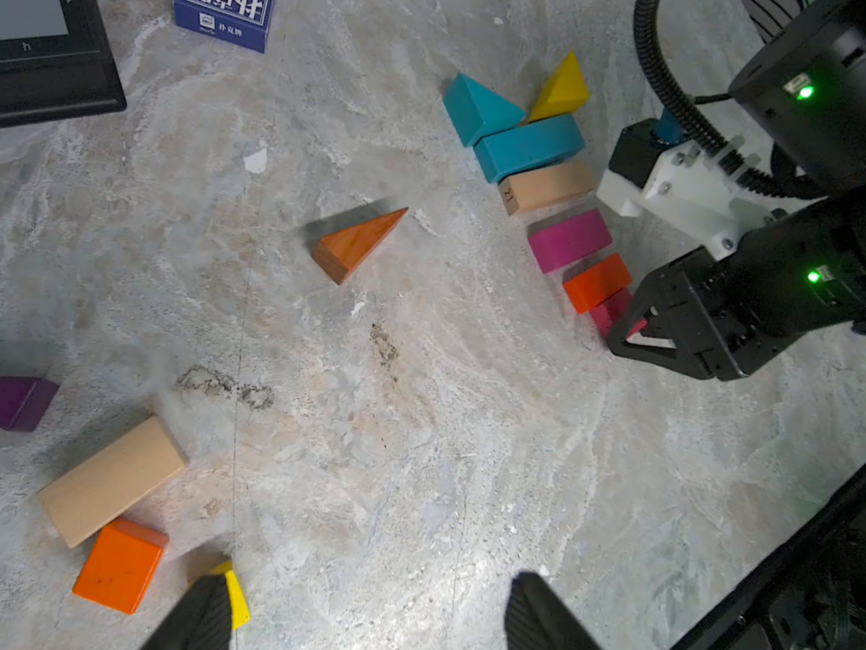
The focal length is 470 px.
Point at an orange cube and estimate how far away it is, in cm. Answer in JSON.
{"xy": [121, 564], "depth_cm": 21.4}
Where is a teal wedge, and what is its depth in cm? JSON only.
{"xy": [478, 108], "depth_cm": 32.9}
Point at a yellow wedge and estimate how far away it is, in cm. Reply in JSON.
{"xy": [564, 87], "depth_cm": 35.1}
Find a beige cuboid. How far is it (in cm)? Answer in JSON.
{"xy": [548, 185], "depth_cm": 34.8}
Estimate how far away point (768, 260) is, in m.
0.24
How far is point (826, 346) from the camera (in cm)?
41.3
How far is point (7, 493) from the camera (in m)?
0.23
